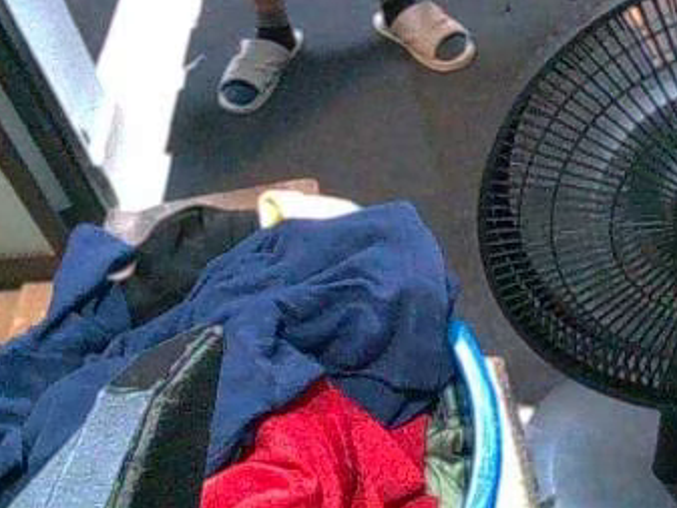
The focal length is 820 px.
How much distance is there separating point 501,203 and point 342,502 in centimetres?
25.3

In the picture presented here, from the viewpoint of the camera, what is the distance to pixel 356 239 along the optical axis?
0.461 m

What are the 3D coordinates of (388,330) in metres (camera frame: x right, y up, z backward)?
(0.027, -0.041, -0.434)

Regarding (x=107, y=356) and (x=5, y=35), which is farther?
(x=5, y=35)

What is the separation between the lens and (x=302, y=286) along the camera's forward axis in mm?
437

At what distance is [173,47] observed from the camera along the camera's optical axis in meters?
1.723

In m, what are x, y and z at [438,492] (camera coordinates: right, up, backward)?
(0.052, -0.123, -0.418)

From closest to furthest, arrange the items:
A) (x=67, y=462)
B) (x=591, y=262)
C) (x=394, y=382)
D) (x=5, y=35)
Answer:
(x=67, y=462) < (x=394, y=382) < (x=591, y=262) < (x=5, y=35)

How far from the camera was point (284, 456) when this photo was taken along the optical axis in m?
0.379

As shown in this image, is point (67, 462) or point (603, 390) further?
point (603, 390)

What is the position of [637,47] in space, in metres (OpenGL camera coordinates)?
(0.173, 0.119, -0.466)

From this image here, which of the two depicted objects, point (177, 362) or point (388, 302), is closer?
point (177, 362)

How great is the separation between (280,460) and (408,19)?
4.083ft

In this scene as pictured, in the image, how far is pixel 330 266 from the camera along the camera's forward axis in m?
0.458

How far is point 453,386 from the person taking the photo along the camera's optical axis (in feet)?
1.436

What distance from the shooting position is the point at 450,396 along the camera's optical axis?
43.7cm

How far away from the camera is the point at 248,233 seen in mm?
491

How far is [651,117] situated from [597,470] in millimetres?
515

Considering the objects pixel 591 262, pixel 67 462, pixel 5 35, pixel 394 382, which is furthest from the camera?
pixel 5 35

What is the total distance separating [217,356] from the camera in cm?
11.4

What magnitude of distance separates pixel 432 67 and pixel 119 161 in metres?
0.578

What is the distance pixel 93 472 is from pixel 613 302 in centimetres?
51.2

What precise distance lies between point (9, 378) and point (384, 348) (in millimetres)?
205
